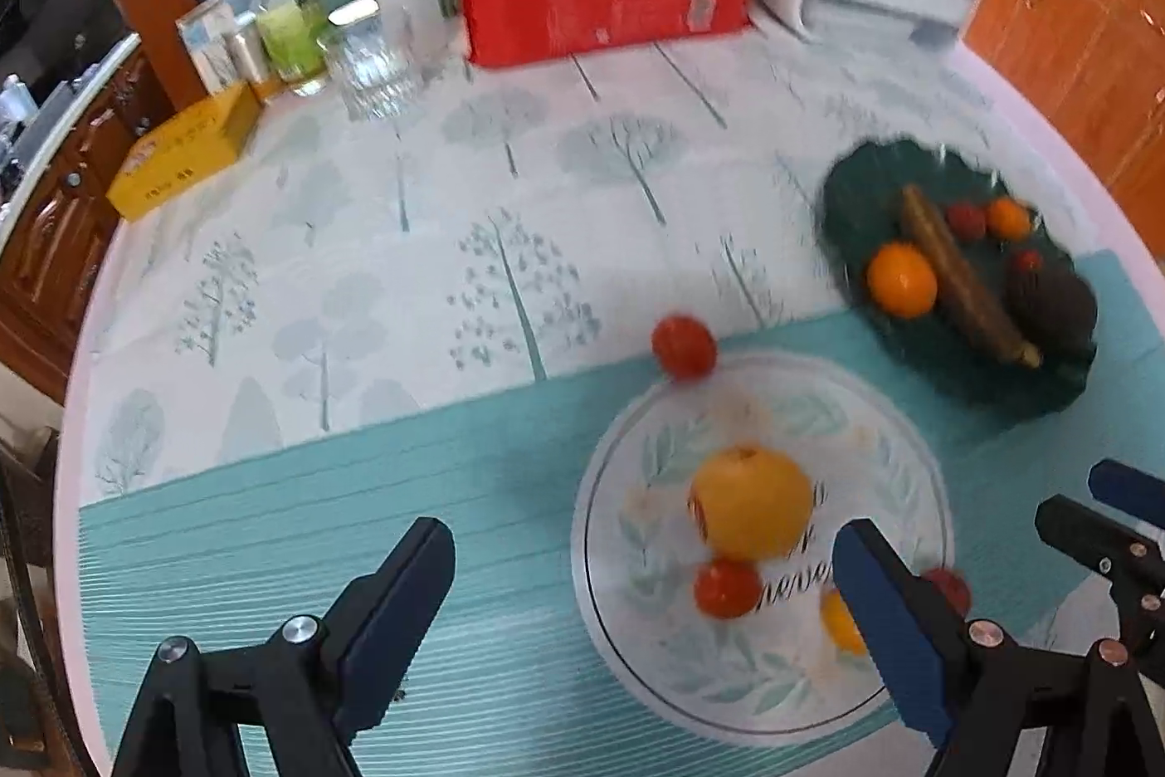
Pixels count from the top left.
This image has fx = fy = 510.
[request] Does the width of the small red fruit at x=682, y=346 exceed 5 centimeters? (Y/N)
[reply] N
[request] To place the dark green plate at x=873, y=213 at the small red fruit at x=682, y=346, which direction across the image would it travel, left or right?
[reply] left
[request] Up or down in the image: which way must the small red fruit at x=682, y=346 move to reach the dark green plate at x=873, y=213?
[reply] up
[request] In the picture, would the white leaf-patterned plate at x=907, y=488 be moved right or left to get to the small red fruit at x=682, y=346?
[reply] left
